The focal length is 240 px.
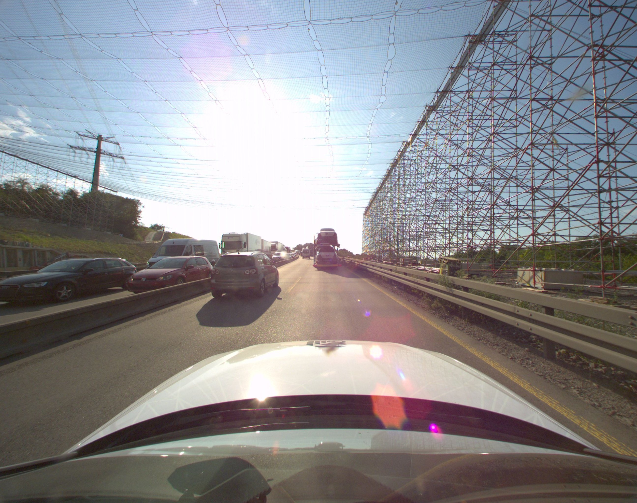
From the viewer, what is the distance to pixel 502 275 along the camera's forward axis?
60.0 ft

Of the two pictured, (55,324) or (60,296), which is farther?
(60,296)

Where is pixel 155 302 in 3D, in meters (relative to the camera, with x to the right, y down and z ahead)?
(-4.62, 1.42, 6.59)

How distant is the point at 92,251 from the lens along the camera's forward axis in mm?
69900

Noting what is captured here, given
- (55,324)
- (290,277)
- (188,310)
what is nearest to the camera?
(55,324)

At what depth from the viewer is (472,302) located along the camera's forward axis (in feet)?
17.5

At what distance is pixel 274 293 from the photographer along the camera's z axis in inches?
347

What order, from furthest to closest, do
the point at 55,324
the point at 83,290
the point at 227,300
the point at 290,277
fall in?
the point at 290,277, the point at 83,290, the point at 227,300, the point at 55,324

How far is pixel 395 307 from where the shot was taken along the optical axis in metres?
6.46

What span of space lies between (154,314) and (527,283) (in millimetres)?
15202

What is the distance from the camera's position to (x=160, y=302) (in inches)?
270

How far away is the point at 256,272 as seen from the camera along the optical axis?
304 inches

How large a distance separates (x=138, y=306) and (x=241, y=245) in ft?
70.3

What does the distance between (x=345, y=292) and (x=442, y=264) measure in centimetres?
919

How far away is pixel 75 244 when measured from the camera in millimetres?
68707

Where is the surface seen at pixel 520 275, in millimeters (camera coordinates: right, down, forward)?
(9973, 1272, 12017)

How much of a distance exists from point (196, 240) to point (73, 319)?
539 inches

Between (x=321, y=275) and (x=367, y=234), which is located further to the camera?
(x=367, y=234)

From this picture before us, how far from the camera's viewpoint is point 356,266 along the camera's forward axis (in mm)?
21611

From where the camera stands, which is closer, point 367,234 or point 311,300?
point 311,300

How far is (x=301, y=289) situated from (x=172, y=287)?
4474mm

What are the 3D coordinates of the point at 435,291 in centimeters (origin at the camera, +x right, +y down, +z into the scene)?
(291, 106, 617)

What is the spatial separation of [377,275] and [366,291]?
20.0 feet
